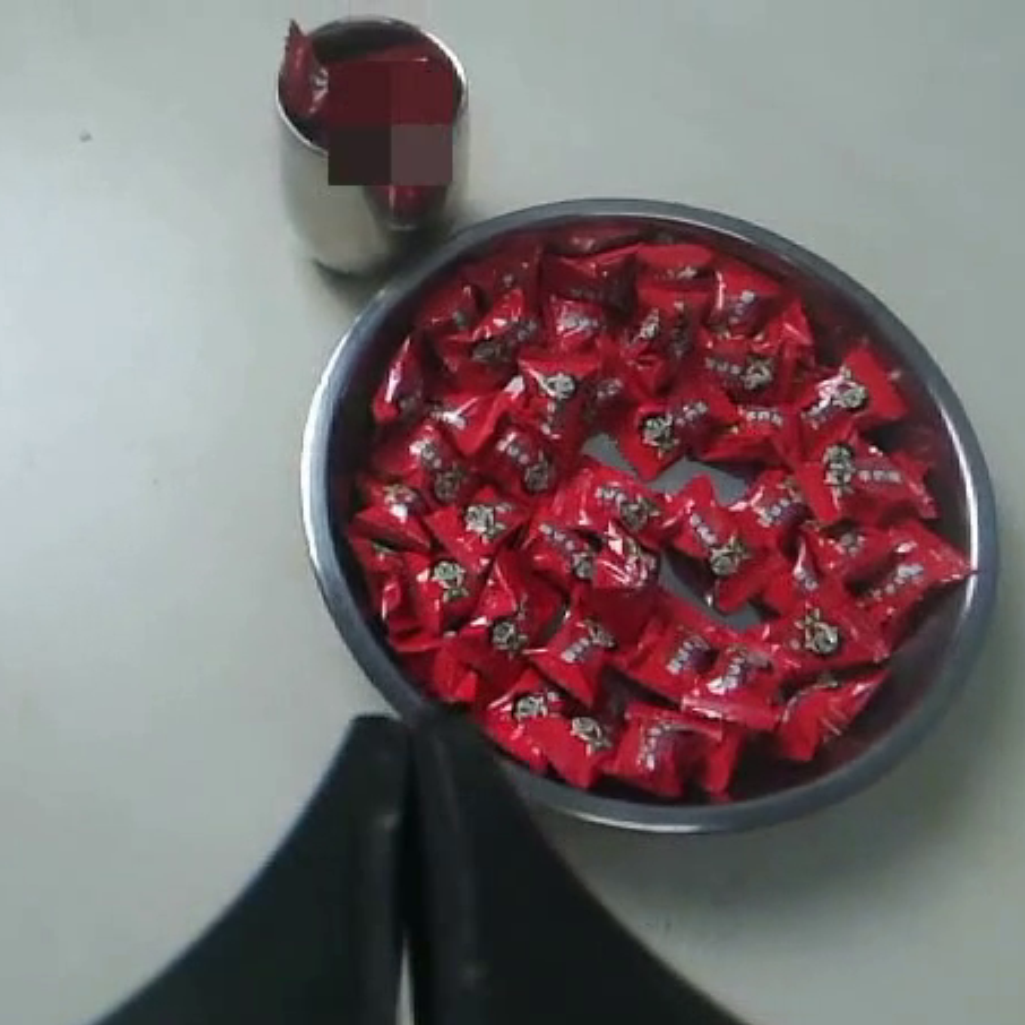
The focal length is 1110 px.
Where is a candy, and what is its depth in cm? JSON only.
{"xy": [851, 480], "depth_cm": 38.9}
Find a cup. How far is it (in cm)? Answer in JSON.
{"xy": [354, 231], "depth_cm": 40.7}
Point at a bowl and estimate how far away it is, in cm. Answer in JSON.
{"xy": [931, 666], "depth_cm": 35.8}
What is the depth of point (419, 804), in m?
0.095
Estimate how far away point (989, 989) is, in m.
0.352
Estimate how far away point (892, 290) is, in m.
0.459
